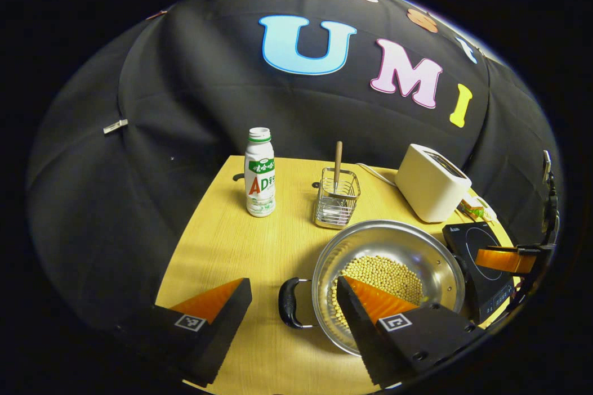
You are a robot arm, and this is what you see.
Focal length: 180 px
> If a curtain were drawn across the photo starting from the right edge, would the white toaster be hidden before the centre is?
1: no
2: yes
2
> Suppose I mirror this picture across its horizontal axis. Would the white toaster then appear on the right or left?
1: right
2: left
1
